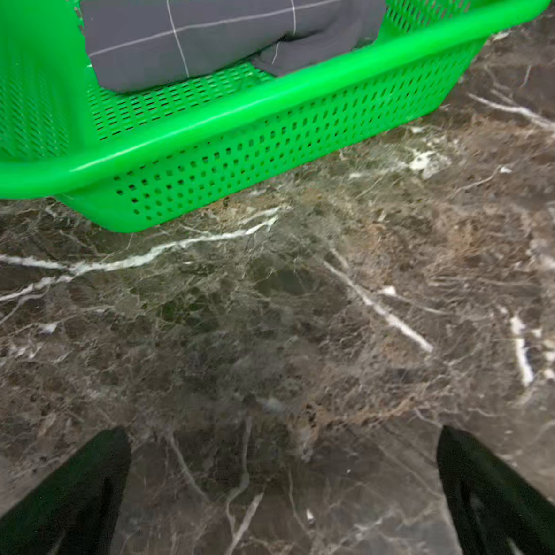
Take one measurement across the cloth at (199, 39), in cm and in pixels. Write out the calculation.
Actual span ≈ 24.9 cm
Opposite edges: (86, 46), (379, 29)
Apparent span = √((379 - 86)² + (46 - 29)²) = 293 px
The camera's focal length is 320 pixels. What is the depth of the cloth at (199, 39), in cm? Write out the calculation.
Distance = focal length · actual span / apparent span = 320 · 24.9 / 293 = 27.2 cm
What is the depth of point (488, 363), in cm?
18.8
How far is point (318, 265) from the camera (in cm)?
21.8
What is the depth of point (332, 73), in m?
0.17
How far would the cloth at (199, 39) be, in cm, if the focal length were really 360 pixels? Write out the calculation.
Distance = focal length · actual span / apparent span = 360 · 24.9 / 293 = 30.6 cm
